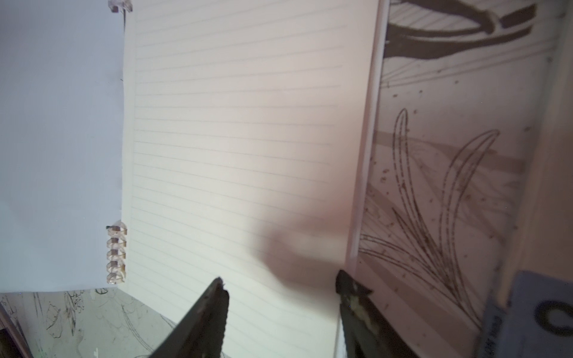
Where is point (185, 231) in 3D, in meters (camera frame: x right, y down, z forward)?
(-0.067, 0.036, 0.140)

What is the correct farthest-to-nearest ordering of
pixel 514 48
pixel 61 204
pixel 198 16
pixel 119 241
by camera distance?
pixel 119 241 → pixel 61 204 → pixel 198 16 → pixel 514 48

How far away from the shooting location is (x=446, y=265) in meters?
0.08

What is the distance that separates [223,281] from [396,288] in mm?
99

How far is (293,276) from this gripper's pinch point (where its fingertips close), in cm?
1.6

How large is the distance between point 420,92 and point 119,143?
0.21 meters

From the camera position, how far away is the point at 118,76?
162 mm

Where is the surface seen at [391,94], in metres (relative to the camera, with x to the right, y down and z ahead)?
(0.048, -0.033, 0.088)

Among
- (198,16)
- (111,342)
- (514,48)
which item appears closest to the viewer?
(514,48)

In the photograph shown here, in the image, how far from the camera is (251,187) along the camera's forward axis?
11.5cm

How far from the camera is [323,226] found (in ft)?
0.33

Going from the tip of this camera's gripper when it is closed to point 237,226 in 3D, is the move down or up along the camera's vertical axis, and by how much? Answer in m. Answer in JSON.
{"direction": "up", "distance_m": 0.022}

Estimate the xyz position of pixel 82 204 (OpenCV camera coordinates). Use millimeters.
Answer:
(-158, 21, 159)

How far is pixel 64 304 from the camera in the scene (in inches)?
9.35

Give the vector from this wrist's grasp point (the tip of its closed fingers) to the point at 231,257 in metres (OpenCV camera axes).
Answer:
(-0.032, -0.003, 0.030)

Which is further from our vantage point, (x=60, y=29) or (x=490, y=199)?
(x=60, y=29)

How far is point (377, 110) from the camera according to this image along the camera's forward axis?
9.0 cm

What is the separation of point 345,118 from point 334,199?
3.6 cm

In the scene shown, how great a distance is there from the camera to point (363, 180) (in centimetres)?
9.3

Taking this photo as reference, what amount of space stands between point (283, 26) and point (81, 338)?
1.144 feet

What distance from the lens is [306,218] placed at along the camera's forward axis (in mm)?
105

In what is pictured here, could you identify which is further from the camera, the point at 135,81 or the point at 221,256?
the point at 135,81

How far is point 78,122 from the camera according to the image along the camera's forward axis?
152 mm

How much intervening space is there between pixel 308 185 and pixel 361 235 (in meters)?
0.03

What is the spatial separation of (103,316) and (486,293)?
11.78 inches

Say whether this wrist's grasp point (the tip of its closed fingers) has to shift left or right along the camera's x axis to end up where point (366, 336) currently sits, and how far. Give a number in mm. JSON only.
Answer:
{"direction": "right", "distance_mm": 28}

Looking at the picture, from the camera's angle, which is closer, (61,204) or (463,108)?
(463,108)
